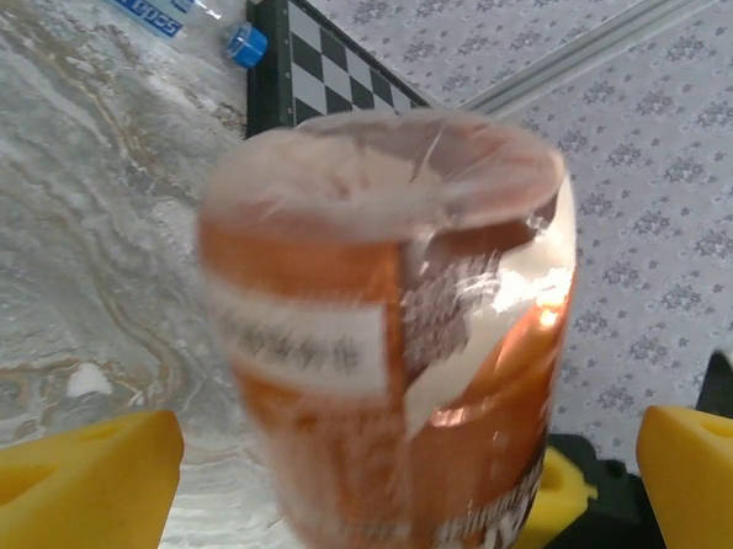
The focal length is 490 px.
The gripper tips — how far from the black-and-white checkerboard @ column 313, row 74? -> roughly 424 mm
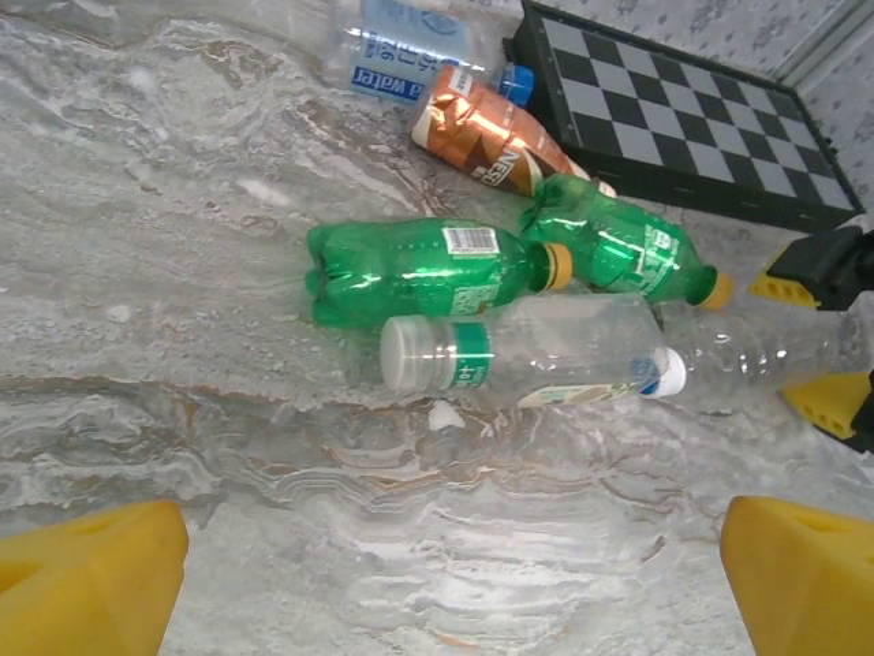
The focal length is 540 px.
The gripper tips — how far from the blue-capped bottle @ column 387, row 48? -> roughly 361 mm
